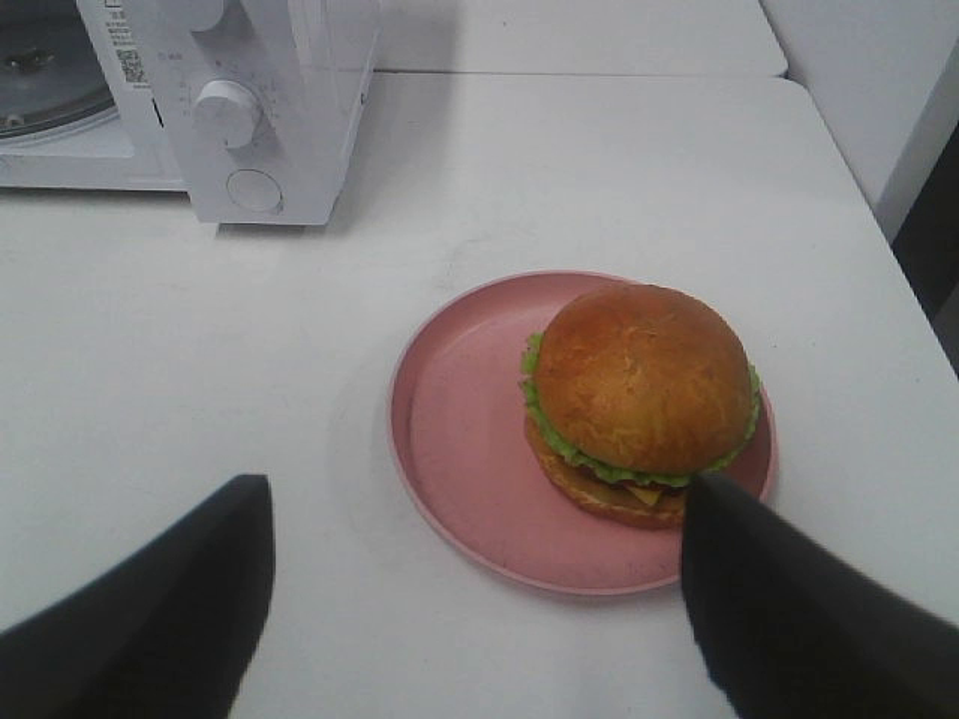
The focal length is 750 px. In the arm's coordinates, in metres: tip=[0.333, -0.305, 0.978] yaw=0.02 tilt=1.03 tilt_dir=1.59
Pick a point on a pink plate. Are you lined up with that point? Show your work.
Pink plate: at (477, 486)
Where the gripper would land if lowered vertically: below the image
Offset right in the image ≈ 0.005 m
Offset up in the image ≈ 0.130 m
Image right, in the arm's axes = (cos(yaw), sin(yaw)) = (cos(0.02), sin(0.02)) = (1.000, 0.020)
Image up, in the arm's axes = (-sin(yaw), cos(yaw)) = (-0.020, 1.000)
Move = offset right * image right + offset up * image up = 0.005 * (1.000, 0.020) + 0.130 * (-0.020, 1.000) = (0.002, 0.130) m
Goal = tip + move = (0.333, -0.305) + (0.002, 0.130) = (0.335, -0.175) m
Distance to move = sqrt(0.002^2 + 0.130^2) = 0.130 m
Lined up (within 0.02 m)? 0.130 >= 0.02, so no
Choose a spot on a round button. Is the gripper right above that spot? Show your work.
Round button: at (250, 187)
Where the gripper would land if lowered vertically: below the image
Offset right in the image ≈ -0.145 m
Offset up in the image ≈ 0.338 m
Image right, in the arm's axes = (cos(yaw), sin(yaw)) = (cos(0.02), sin(0.02)) = (1.000, 0.020)
Image up, in the arm's axes = (-sin(yaw), cos(yaw)) = (-0.020, 1.000)
Move = offset right * image right + offset up * image up = -0.145 * (1.000, 0.020) + 0.338 * (-0.020, 1.000) = (-0.152, 0.335) m
Goal = tip + move = (0.333, -0.305) + (-0.152, 0.335) = (0.181, 0.030) m
Distance to move = sqrt((-0.152)^2 + 0.335^2) = 0.368 m
Lined up (within 0.02 m)? 0.368 >= 0.02, so no
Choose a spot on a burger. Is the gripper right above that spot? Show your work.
Burger: at (640, 382)
Where the gripper would land if lowered vertically: below the image
Offset right in the image ≈ 0.075 m
Offset up in the image ≈ 0.133 m
Image right, in the arm's axes = (cos(yaw), sin(yaw)) = (cos(0.02), sin(0.02)) = (1.000, 0.020)
Image up, in the arm's axes = (-sin(yaw), cos(yaw)) = (-0.020, 1.000)
Move = offset right * image right + offset up * image up = 0.075 * (1.000, 0.020) + 0.133 * (-0.020, 1.000) = (0.072, 0.135) m
Goal = tip + move = (0.333, -0.305) + (0.072, 0.135) = (0.405, -0.170) m
Distance to move = sqrt(0.072^2 + 0.135^2) = 0.153 m
Lined up (within 0.02 m)? 0.153 >= 0.02, so no
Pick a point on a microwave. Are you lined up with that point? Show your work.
Microwave: at (228, 104)
Where the gripper would land if lowered vertically: below the image
Offset right in the image ≈ -0.140 m
Offset up in the image ≈ 0.328 m
Image right, in the arm's axes = (cos(yaw), sin(yaw)) = (cos(0.02), sin(0.02)) = (1.000, 0.020)
Image up, in the arm's axes = (-sin(yaw), cos(yaw)) = (-0.020, 1.000)
Move = offset right * image right + offset up * image up = -0.140 * (1.000, 0.020) + 0.328 * (-0.020, 1.000) = (-0.147, 0.325) m
Goal = tip + move = (0.333, -0.305) + (-0.147, 0.325) = (0.186, 0.020) m
Distance to move = sqrt((-0.147)^2 + 0.325^2) = 0.357 m
Lined up (within 0.02 m)? 0.357 >= 0.02, so no
